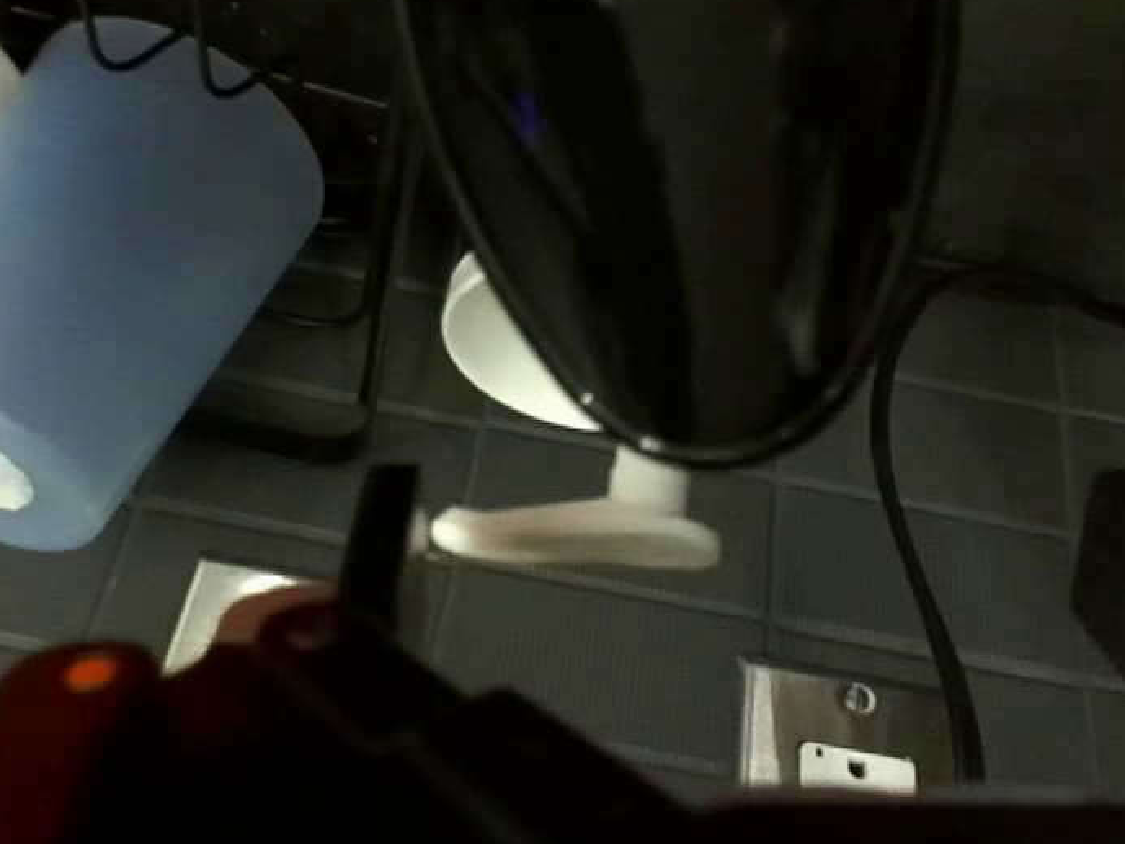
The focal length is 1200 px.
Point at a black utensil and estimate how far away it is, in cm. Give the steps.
Pixel: (681, 152)
Endpoints: (426, 131), (946, 131)
Size in the image = 946 − 426 = 520 px
Actual size ≈ 4.9 cm
Distance from the camera = focal length × actual size ÷ size in the image = 1200 × 4.9 ÷ 520 = 11.3 cm
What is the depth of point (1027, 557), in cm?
38.5
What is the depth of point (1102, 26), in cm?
34.2
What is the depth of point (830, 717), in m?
0.350
